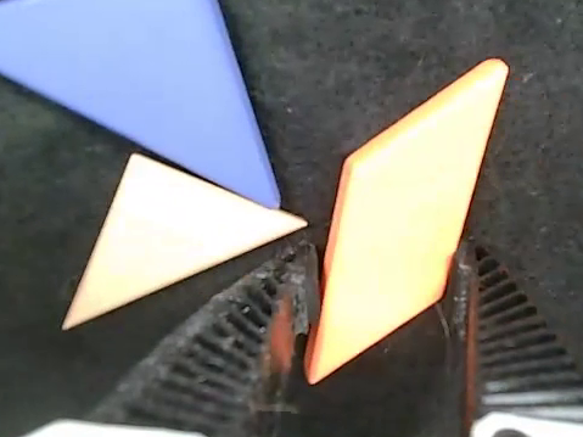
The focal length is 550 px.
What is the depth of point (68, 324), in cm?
11.6
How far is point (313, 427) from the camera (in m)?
0.133
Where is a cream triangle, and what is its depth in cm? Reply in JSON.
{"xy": [171, 234], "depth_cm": 11.2}
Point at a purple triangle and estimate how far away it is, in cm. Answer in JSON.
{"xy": [141, 50], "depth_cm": 9.8}
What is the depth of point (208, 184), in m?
0.110
